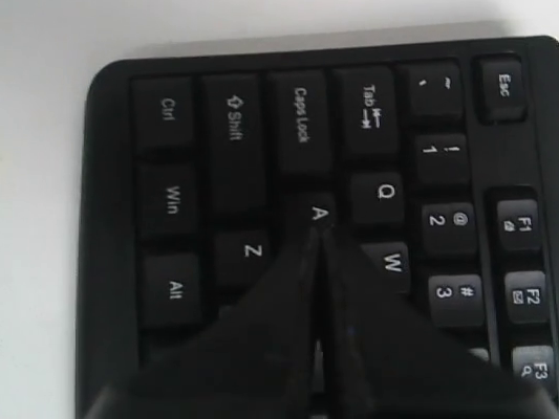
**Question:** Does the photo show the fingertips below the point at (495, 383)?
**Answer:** no

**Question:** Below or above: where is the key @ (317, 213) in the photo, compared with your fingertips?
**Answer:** above

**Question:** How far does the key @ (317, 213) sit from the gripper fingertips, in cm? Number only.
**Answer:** 2.7

